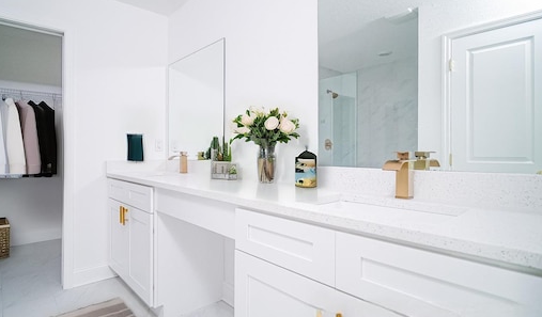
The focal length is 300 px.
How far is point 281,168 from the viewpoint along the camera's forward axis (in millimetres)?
1737

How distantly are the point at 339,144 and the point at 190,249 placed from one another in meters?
1.15

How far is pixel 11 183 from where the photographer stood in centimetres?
327

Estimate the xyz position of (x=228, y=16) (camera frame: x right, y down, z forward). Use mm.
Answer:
(-307, -1011, 2119)

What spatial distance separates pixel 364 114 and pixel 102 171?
2.14 m

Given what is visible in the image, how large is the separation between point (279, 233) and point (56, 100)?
3.72 meters

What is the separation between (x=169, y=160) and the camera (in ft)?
8.79

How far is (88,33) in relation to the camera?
2.38 metres

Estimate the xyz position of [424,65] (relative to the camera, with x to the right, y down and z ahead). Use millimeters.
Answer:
(586, -356, 1165)

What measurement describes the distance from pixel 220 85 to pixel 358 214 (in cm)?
161

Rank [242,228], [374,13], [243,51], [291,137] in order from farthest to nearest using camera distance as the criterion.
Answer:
[243,51]
[291,137]
[374,13]
[242,228]

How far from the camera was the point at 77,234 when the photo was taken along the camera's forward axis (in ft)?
7.59

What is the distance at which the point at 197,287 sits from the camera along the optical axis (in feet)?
6.35

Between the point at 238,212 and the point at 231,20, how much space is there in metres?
1.52

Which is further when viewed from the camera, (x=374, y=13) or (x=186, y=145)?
(x=186, y=145)

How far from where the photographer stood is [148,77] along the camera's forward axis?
106 inches

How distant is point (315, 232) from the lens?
86 centimetres

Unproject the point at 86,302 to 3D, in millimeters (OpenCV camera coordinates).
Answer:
(-1278, 996, 2015)

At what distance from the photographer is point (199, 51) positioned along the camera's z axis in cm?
239

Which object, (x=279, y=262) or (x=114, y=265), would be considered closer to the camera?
(x=279, y=262)

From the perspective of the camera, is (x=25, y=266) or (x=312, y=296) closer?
(x=312, y=296)

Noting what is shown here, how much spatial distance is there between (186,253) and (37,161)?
6.38 ft

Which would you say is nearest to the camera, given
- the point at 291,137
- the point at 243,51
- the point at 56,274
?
the point at 291,137
